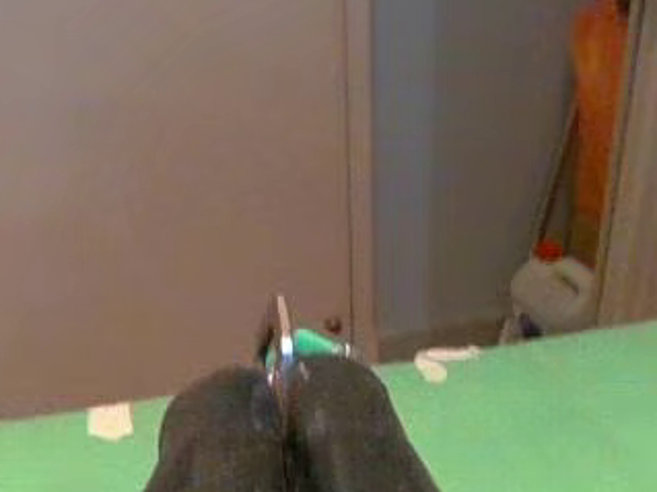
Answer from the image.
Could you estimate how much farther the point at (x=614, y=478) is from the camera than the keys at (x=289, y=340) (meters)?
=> Something like 0.414 m.
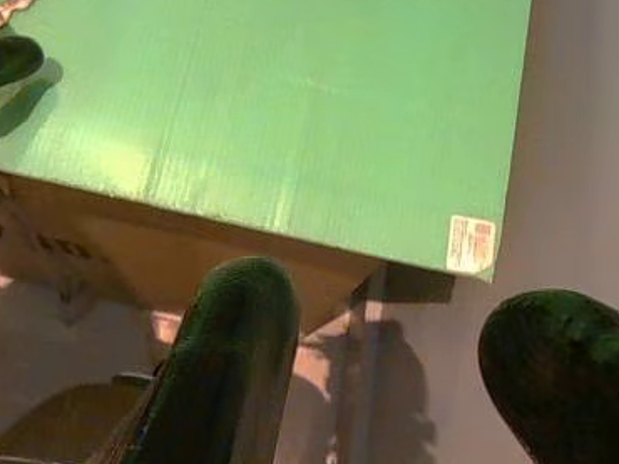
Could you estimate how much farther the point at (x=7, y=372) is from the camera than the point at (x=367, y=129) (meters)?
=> Something like 0.351 m.
